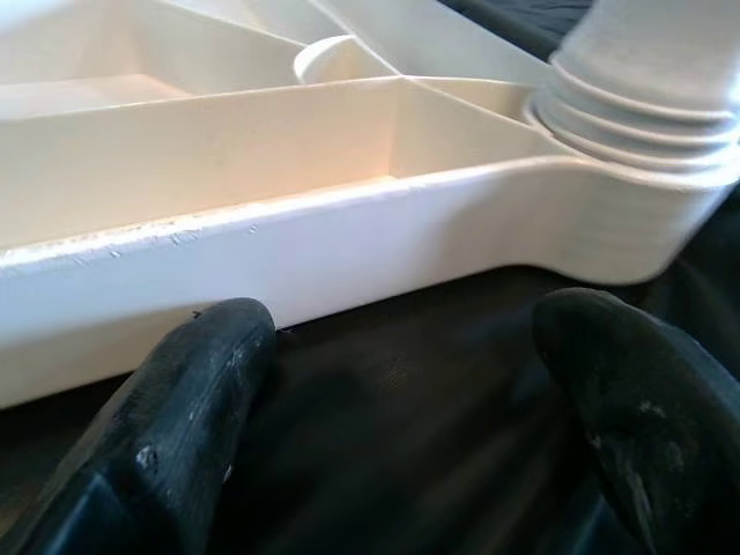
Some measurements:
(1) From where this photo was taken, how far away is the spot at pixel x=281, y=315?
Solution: 10.4 cm
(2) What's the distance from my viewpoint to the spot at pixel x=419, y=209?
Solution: 9.9 cm
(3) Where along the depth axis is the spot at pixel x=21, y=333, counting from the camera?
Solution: 7.8 cm
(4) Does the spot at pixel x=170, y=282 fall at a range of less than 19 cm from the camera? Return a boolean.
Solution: true
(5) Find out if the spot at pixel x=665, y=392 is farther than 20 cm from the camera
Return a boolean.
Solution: false
